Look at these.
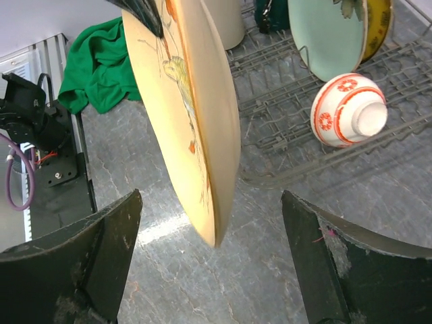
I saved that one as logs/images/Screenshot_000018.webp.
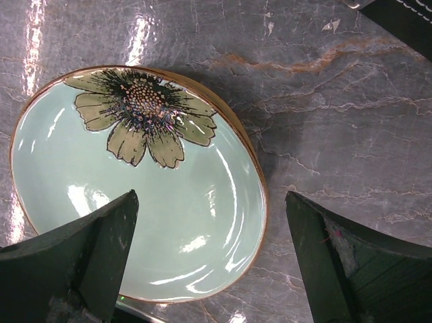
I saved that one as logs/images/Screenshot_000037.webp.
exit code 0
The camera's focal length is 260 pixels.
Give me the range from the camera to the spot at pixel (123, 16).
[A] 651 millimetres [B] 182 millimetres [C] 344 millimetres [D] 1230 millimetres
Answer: B
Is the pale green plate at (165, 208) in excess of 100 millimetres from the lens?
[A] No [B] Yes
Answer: B
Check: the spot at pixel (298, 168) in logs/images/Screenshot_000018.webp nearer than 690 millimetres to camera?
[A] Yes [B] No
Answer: A
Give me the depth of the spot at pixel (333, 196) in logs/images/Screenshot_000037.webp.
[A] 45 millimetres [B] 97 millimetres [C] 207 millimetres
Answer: C
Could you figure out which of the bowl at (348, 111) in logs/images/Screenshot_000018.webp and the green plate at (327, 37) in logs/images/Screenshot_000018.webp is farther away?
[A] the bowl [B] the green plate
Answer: B
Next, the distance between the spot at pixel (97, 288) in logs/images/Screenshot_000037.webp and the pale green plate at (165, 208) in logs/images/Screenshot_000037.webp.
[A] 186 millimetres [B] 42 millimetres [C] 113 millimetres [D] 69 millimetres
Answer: C
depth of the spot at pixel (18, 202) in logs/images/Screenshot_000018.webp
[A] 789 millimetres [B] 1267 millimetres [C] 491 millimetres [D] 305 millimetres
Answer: C
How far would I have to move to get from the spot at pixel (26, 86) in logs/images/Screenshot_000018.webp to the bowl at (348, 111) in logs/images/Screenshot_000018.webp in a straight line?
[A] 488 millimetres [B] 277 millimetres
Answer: A
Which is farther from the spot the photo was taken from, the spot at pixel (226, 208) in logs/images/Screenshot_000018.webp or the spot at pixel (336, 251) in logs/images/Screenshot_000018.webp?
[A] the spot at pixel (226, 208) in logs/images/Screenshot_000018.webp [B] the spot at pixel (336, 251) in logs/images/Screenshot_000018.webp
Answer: A
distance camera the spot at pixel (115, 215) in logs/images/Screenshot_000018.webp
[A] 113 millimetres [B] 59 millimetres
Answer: A
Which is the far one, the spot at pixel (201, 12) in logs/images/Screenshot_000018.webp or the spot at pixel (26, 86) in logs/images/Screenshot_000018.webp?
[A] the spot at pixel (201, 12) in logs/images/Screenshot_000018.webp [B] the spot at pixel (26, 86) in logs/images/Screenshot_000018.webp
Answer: B
